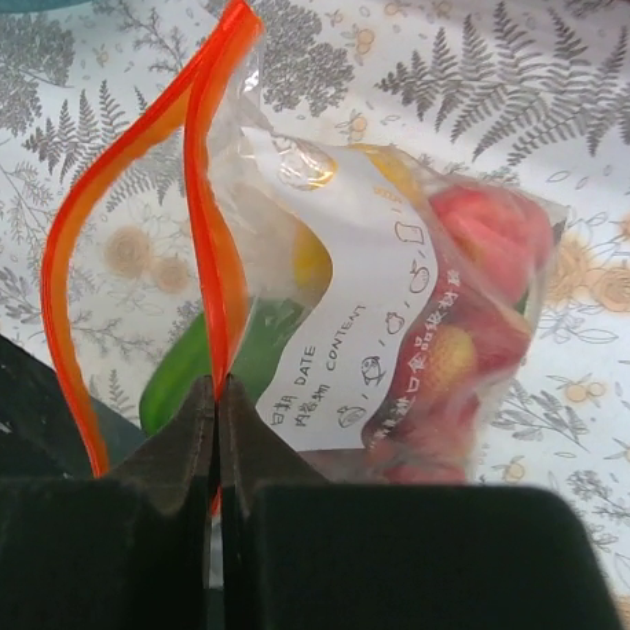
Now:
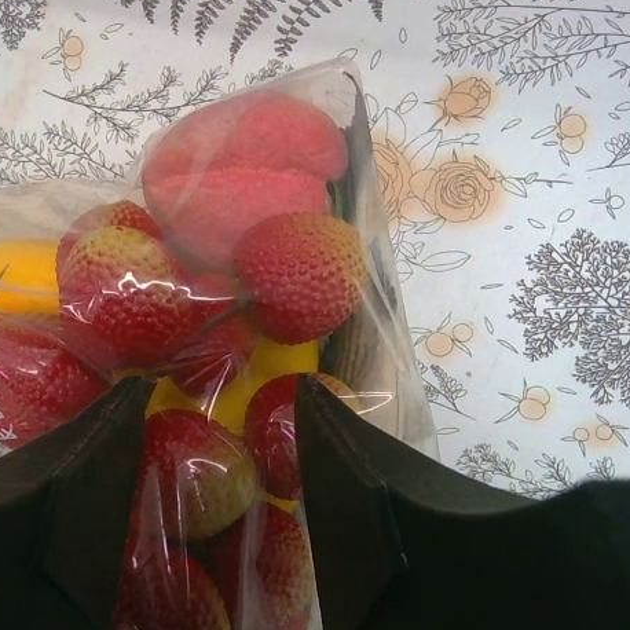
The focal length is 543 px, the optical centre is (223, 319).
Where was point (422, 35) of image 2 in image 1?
[623, 173]
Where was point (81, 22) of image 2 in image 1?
[369, 109]
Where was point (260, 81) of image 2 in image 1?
[490, 179]
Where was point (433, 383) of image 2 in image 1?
[565, 418]
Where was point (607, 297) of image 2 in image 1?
out of view
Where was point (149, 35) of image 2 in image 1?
[416, 128]
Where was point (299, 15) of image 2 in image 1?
[532, 140]
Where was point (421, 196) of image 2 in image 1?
[590, 286]
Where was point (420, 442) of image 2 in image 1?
[543, 456]
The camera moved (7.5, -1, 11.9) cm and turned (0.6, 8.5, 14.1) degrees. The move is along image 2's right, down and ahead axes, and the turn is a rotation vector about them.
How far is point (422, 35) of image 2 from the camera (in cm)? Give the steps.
In image 1: (623, 173)
Lens distortion: small
Without the rotation = (623, 173) rotated by (-0.6, -8.5, -14.1) degrees = (469, 116)
Disparity in y = 116 - 35 = 81 px
Pixels from centre = 116 - 319 = -203 px
Depth = (focal length * move down - pixels from centre * move ahead) / disparity = (543 * (-1) - (-203) * 11.9) / 81 = (-543 - (-2415.7)) / 81 = 1872.7 / 81 = 23.1 cm
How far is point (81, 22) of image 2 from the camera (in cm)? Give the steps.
In image 1: (369, 109)
Lens distortion: small
Without the rotation = (369, 109) rotated by (-0.6, -8.5, -14.1) degrees = (233, 101)
Disparity in x = 233 - 81 = 152 px
Pixels from centre = 233 - 223 = 10 px
Depth = (focal length * move right - pixels from centre * move ahead) / disparity = (543 * 7.5 - 10 * 11.9) / 152 = (4072.5 - 119) / 152 = 3953.5 / 152 = 26.0 cm
